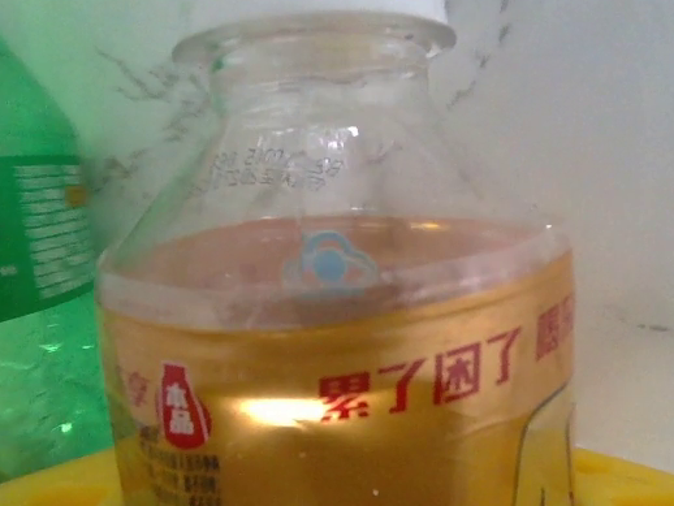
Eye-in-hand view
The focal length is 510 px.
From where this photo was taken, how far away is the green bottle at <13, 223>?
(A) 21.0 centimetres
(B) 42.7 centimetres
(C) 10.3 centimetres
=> C
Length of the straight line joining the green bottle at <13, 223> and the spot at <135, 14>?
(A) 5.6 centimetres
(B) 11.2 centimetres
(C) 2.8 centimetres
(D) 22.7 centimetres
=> A
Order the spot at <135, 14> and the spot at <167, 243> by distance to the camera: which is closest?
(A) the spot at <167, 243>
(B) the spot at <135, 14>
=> A
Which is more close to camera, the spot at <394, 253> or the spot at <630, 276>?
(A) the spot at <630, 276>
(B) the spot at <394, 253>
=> B
